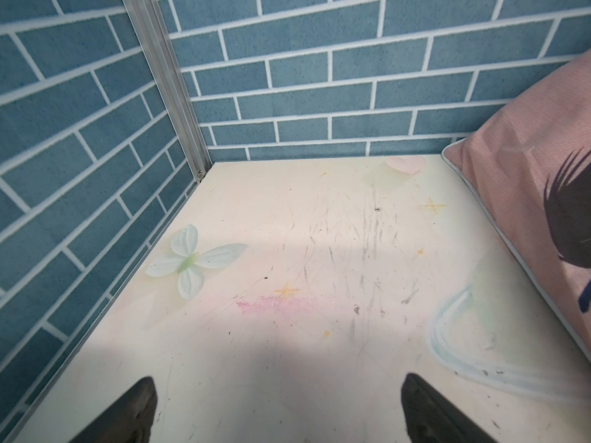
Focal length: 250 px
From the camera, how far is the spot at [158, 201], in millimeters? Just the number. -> 389
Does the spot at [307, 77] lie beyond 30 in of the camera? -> nope
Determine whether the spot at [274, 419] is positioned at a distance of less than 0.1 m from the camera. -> nope
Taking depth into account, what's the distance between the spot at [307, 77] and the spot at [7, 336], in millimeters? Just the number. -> 430
